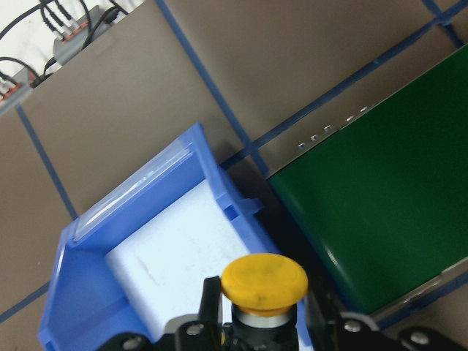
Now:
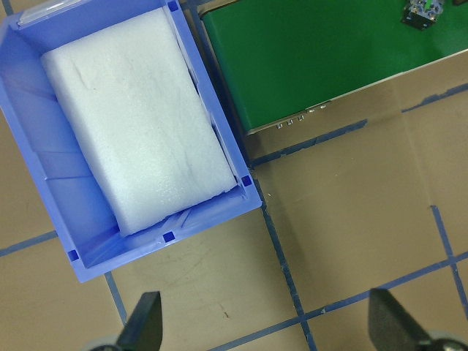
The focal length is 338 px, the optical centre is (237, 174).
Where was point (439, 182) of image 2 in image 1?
out of view
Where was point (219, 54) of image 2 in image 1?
[299, 224]
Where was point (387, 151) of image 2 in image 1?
out of view
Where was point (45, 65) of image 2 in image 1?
[111, 265]
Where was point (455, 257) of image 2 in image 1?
out of view
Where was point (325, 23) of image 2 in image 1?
[436, 150]
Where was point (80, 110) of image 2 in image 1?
[153, 311]
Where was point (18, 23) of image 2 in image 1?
[74, 239]
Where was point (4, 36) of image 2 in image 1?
[60, 264]
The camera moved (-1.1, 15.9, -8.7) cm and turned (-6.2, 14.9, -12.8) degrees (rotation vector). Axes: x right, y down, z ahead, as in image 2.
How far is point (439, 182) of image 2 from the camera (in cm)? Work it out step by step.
Same point in image 1: out of view, so can't triangulate
Depth ≈ 49.9 cm
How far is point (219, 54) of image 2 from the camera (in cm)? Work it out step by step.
Same point in image 1: (299, 224)
Lens distortion: small
Without the rotation = (299, 224) rotated by (6.2, -14.9, 12.8) degrees = (203, 189)
Shift in y = 189 − 54 = 135 px
Pixels from centre = 189 − 174 = 15 px
Depth = (focal length × move down − pixels from centre × move ahead) ÷ shift = (338 × 15.9 − 15 × (-8.7)) ÷ 135 = (5374.2 − (-130.5)) ÷ 135 = 5504.7 ÷ 135 = 40.8 cm
